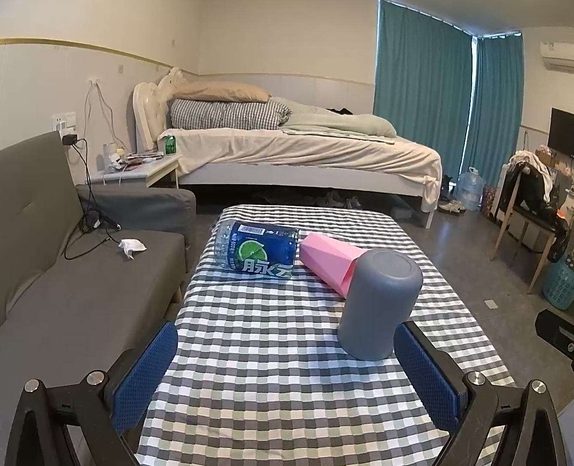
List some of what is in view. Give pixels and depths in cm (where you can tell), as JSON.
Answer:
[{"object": "bed", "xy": [295, 148], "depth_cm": 159.5}, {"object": "grey sofa", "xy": [39, 280]}, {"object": "blue-labelled plastic bottle", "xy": [257, 250], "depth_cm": 34.1}, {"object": "checked tablecloth", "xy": [278, 382], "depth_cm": 21.6}, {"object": "pink faceted cup", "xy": [329, 261], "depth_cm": 33.3}, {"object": "grey cup", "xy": [376, 303], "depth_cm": 21.5}]

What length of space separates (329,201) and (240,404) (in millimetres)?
1833

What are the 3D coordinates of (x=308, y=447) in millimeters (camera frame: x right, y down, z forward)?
(17, 170, 157)

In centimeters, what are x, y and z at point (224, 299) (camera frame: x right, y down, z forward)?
(-7.8, 8.3, 31.5)

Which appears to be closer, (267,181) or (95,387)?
(95,387)

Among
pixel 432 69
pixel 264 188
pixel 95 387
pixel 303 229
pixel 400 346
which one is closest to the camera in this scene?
pixel 95 387

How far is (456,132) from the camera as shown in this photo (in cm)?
298.2

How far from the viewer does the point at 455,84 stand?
2.67 metres

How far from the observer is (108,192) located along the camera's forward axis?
0.87m

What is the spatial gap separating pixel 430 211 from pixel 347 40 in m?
2.33

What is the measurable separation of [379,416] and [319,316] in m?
0.14

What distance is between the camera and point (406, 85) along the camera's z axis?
273.6 centimetres

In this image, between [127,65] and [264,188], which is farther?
[264,188]

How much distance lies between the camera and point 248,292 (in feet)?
1.08

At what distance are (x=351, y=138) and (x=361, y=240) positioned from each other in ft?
4.35

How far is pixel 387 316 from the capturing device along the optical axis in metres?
0.22

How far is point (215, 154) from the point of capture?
5.192 ft

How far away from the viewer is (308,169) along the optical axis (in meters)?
1.63
